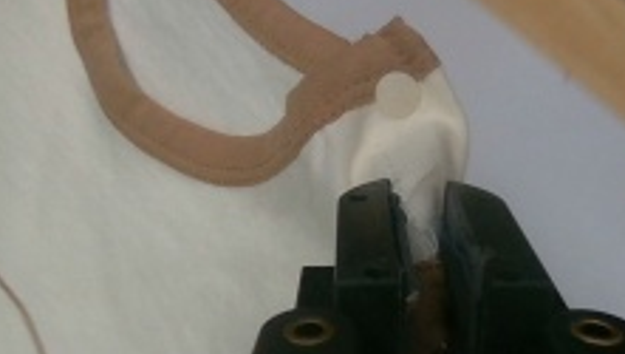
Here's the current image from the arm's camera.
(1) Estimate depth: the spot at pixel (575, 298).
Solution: 21.5 centimeters
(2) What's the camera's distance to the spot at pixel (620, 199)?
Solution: 24.0 centimeters
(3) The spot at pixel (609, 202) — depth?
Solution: 24.0 centimeters
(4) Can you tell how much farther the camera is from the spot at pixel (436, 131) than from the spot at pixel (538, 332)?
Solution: 3.4 centimeters
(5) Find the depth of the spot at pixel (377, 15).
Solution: 31.1 centimeters
